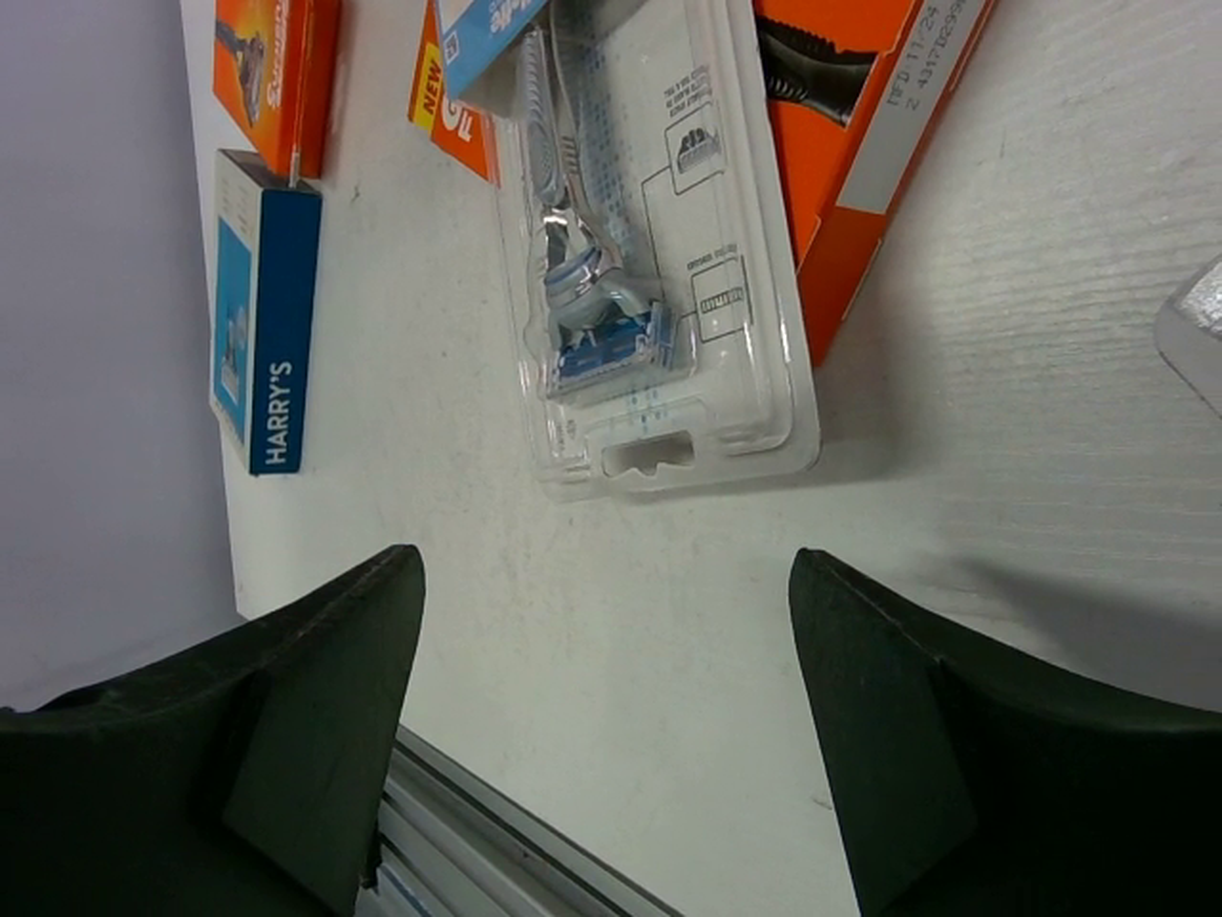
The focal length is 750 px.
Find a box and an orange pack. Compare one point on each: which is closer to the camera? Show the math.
Box: at (270, 218), depth ~ 42.8 cm
Orange pack: at (860, 75), depth ~ 13.5 cm
Comparison: 13.5 < 42.8
Answer: orange pack
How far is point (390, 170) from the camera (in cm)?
36.1
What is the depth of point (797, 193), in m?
0.15
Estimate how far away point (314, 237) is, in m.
0.45
